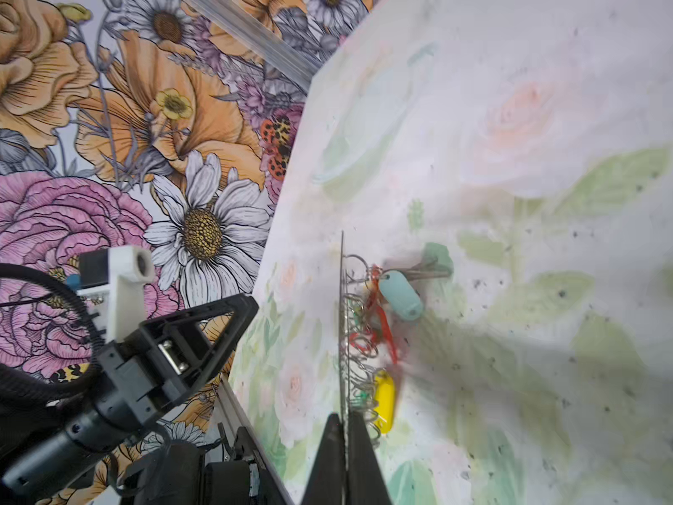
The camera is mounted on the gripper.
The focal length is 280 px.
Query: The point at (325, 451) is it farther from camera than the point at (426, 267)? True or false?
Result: false
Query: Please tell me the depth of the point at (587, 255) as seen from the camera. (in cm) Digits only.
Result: 16.0
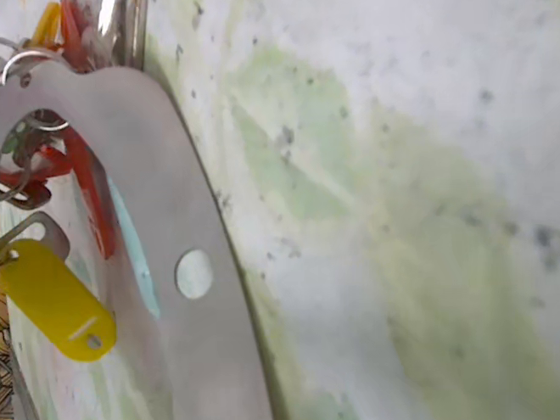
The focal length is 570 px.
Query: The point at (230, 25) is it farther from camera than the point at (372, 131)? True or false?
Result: true
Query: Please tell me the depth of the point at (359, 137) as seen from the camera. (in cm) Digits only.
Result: 7.5
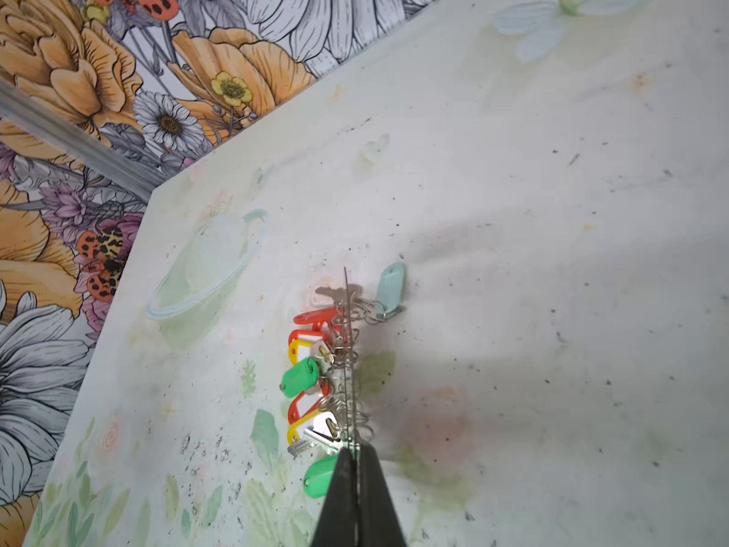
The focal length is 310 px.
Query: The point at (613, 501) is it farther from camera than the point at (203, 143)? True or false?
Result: false
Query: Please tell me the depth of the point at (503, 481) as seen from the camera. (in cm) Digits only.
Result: 16.8
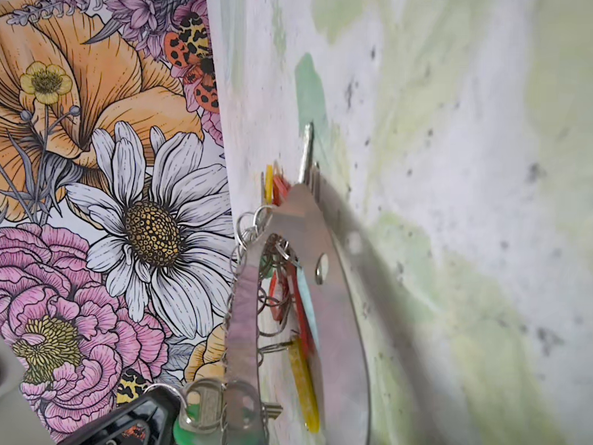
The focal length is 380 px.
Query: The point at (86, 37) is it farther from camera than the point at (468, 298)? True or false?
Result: true
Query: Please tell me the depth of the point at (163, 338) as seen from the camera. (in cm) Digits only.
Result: 63.7
